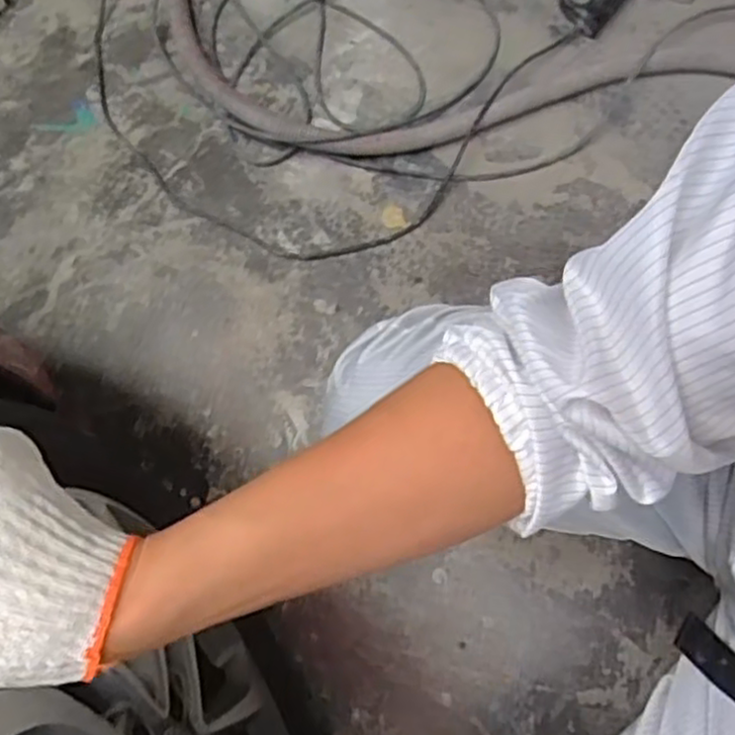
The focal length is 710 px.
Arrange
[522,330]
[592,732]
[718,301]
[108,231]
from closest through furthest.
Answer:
[718,301] < [522,330] < [592,732] < [108,231]

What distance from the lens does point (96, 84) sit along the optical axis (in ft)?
3.576

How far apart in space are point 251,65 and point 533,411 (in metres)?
0.920

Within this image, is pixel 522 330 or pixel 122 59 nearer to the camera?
pixel 522 330

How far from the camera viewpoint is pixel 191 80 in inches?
42.34

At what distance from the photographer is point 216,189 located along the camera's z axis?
40.30 inches

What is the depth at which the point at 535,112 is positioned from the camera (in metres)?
0.977

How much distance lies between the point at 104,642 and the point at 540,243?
78.7 cm

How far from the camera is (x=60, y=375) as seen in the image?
98.9cm

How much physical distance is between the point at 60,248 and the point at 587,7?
86.0 centimetres

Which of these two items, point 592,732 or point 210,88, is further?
point 210,88

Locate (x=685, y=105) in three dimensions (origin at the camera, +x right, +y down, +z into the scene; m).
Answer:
(0.467, -0.385, 0.968)

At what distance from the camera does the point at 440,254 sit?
95.3 centimetres

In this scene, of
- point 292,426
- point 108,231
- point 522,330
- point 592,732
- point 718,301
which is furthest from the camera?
point 108,231

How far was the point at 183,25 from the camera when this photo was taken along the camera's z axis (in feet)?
3.572

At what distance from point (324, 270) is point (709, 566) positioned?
1.949 feet

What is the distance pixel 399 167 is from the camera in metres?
0.997

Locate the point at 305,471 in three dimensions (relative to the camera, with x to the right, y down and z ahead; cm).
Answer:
(-2.7, 4.5, 32.3)

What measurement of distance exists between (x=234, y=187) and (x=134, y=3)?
407 mm

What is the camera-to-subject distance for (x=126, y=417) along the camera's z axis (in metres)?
0.954

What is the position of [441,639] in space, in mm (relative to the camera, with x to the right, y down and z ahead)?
(88, 308, 838)

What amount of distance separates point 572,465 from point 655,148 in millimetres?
787

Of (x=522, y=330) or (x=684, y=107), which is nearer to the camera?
(x=522, y=330)
